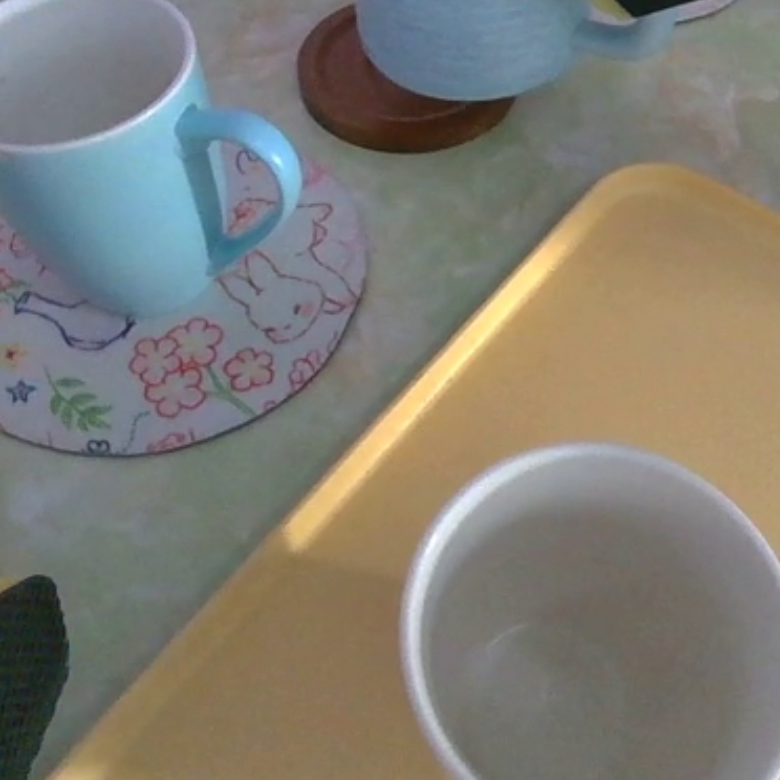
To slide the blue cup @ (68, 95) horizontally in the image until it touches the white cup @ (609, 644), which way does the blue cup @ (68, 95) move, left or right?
right
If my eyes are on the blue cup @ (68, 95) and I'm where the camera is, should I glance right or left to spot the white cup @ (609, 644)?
right
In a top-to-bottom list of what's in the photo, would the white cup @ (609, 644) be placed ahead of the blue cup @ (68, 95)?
no
